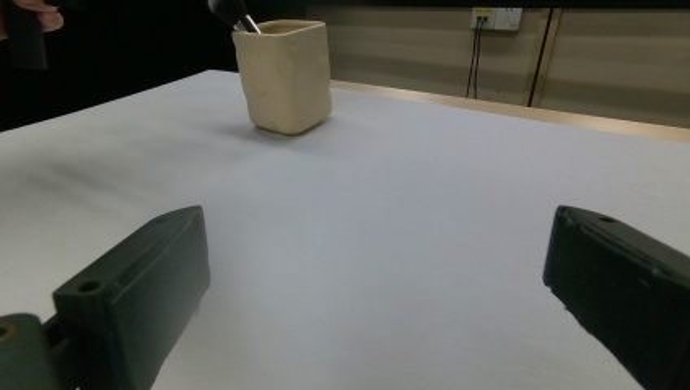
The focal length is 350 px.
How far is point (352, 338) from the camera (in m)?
0.181
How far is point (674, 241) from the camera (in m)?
0.224
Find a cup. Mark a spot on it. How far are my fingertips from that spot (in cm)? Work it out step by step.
Where the fingertips would meet: pixel (372, 221), depth ≈ 11.2 cm
Cup: pixel (285, 77), depth ≈ 35.7 cm
Ahead = object depth - fingertip depth = 35.7 - 11.2 = 24.5 cm
Right of the fingertips ≈ -6.8 cm
Down from the fingertips ≈ -12.8 cm
Total distance = √(ahead² + right² + down²) = √(24.5² + (-6.8)² + (-12.8)²) = 28.5 cm
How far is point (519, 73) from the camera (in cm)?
134.0
